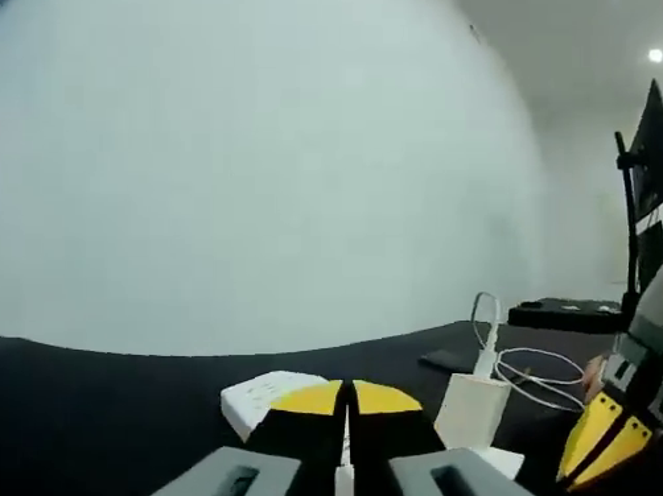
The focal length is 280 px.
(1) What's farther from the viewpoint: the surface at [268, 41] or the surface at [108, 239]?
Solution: The surface at [268, 41]
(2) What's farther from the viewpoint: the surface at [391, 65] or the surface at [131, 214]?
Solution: The surface at [391, 65]
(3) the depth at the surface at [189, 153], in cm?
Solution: Roughly 33.1 centimeters
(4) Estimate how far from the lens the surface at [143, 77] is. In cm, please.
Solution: Roughly 27.2 centimeters
